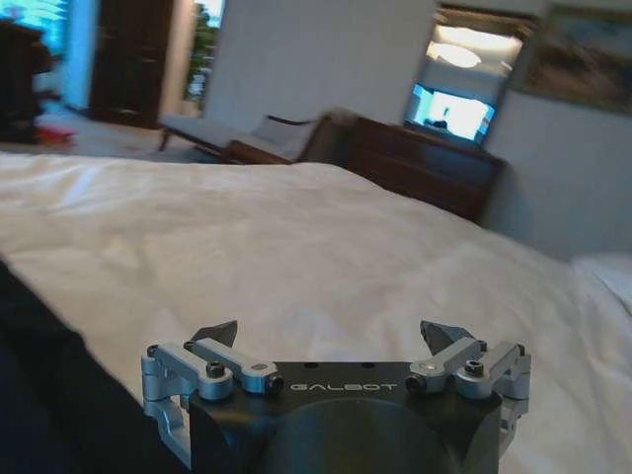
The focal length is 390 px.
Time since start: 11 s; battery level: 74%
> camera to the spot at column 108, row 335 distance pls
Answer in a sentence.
It's 0.32 m away.
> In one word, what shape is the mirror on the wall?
Rectangular
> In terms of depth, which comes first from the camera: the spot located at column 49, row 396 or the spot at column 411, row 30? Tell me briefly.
The spot located at column 49, row 396, I think.
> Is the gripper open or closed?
It is open.
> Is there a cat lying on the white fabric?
No, there is no cat on the white fabric.
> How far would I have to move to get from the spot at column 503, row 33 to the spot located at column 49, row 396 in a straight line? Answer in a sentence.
It comes to 3.47 m.
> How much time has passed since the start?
11 seconds have passed since the start.
